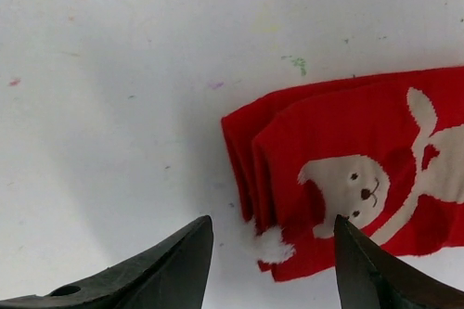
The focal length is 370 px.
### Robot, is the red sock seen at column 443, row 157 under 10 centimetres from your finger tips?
yes

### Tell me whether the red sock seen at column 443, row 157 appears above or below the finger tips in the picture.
above

